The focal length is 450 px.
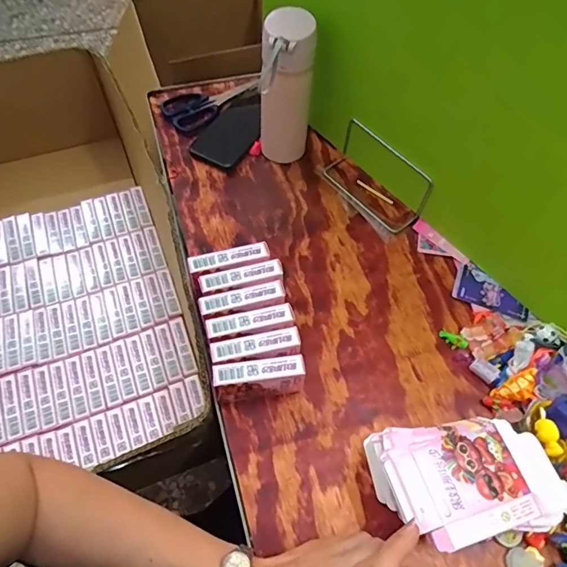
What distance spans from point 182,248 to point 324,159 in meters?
0.25

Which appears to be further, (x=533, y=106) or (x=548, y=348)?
(x=533, y=106)

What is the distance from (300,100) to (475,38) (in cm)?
35.2

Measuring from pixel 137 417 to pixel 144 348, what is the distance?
0.325 ft

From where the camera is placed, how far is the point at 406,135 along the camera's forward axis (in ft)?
2.65

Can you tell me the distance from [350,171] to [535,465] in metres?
0.45

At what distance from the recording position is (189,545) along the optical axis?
0.35m

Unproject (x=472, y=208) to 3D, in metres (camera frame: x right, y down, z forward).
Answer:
(0.379, -0.150, 0.910)

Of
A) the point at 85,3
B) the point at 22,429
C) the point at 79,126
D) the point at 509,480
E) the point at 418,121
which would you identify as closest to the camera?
the point at 509,480

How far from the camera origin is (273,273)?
0.51m

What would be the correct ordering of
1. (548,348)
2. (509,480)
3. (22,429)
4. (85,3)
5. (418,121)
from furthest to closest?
1. (85,3)
2. (418,121)
3. (22,429)
4. (548,348)
5. (509,480)

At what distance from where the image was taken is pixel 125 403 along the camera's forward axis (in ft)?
2.00

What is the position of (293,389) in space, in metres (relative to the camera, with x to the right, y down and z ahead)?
(0.011, 0.119, 0.505)

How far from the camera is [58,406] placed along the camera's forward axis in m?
0.60

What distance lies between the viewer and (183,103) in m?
0.74

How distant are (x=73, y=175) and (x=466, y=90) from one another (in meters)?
0.85

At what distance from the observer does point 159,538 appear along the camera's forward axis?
352 mm

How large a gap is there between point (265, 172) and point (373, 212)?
168 millimetres

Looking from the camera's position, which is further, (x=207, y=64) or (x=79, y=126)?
(x=79, y=126)

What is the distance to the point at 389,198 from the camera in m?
0.66

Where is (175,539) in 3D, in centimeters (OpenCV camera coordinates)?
(-8.6, 20.3, 35.5)

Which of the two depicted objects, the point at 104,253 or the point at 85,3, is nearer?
the point at 104,253

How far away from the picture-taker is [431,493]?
40.2 cm
